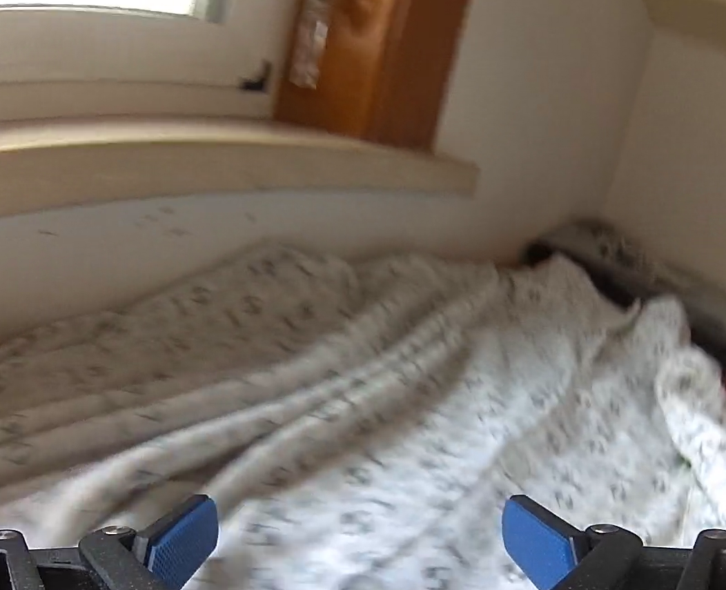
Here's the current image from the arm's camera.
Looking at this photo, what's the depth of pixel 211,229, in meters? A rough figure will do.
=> 0.30m
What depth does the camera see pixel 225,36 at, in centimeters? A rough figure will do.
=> 35cm
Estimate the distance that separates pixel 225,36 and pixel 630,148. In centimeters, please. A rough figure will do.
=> 74cm
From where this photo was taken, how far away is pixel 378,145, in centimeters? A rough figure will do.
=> 35cm
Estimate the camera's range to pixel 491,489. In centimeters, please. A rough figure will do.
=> 21cm
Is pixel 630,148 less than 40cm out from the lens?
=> nope
